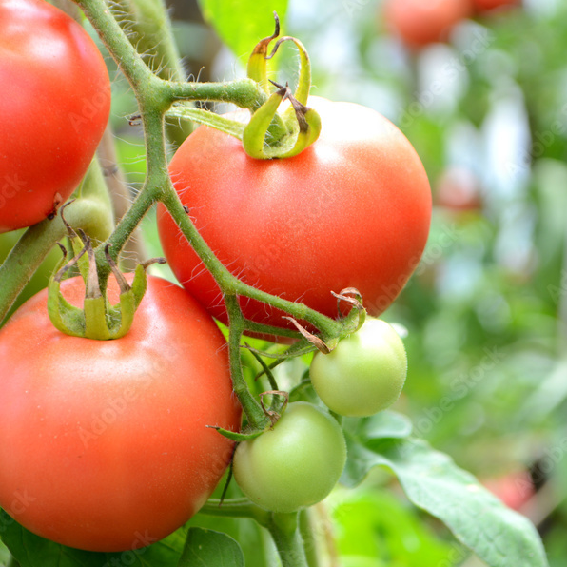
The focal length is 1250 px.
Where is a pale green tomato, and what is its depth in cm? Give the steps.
Position in the image: (292, 459)
Opposite edges: (245, 495), (339, 424)
Apparent size = sqrt((339 - 245)**2 + (495 - 424)**2) = 118 px
Real size ~ 2.9 cm
Depth = focal length * real size / apparent size = 1250 * 2.9 / 118 = 30.7 cm
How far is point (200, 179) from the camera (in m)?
0.327
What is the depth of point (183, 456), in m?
0.307
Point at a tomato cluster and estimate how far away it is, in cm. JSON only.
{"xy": [171, 359], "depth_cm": 31.0}
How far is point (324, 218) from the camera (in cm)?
31.7
